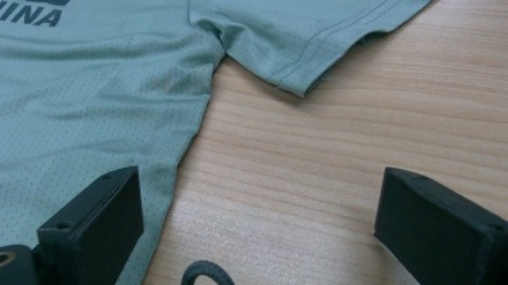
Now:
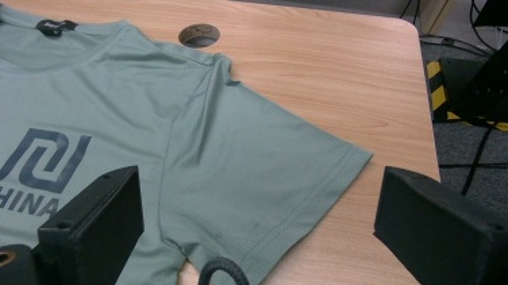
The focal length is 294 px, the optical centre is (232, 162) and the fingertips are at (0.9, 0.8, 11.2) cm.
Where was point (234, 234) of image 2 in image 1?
[290, 22]
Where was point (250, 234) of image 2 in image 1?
[313, 24]
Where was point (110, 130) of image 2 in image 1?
out of view
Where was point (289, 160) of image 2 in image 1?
out of view
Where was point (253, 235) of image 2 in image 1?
[317, 25]
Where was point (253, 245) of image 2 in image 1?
[317, 31]
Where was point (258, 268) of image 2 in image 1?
[326, 52]
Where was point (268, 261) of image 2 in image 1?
[340, 44]
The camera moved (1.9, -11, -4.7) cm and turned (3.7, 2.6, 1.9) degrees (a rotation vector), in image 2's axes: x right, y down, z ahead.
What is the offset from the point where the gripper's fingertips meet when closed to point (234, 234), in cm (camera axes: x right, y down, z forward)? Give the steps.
In image 1: (290, 22)
Lens distortion: small
Without the rotation = (290, 22) rotated by (-3.7, -2.6, -1.9) degrees = (271, 44)
Disparity in y = 44 - 234 = -190 px
Pixels from centre = 44 - 162 = -118 px
Depth = (focal length * move down - pixels from centre * move ahead) / disparity = (294 * (-11) - (-118) * (-4.7)) / (-190) = (-3234 - 554.6) / (-190) = -3788.6 / (-190) = 19.9 cm
Right of the camera = (x - centre x) * depth / focal length = (234 - 232) * 19.9 / 294 = 0.1 cm
Down from the camera = (y - centre y) * depth / focal length = (234 - 162) * 19.9 / 294 = 4.9 cm
From the fingertips = (right, down, depth) - fingertips = (0.1, 4.9, 19.9) - (0.9, 0.8, 11.2) = (-0.8, 4.1, 8.7) cm
Would the fingertips close on that exact spot? no
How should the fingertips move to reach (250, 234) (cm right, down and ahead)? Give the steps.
In image 1: (313, 24)
Lens distortion: small
Without the rotation = (313, 24) rotated by (-3.7, -2.6, -1.9) degrees = (293, 46)
Disparity in y = 46 - 234 = -188 px
Pixels from centre = 46 - 162 = -116 px
Depth = (focal length * move down - pixels from centre * move ahead) / disparity = (294 * (-11) - (-116) * (-4.7)) / (-188) = (-3234 - 545.2) / (-188) = -3779.2 / (-188) = 20.1 cm
Right of the camera = (x - centre x) * depth / focal length = (250 - 232) * 20.1 / 294 = 1.2 cm
Down from the camera = (y - centre y) * depth / focal length = (234 - 162) * 20.1 / 294 = 4.9 cm
From the fingertips = (right, down, depth) - fingertips = (1.2, 4.9, 20.1) - (0.9, 0.8, 11.2) = (0.3, 4.1, 8.9) cm
Would the fingertips close on that exact spot? no
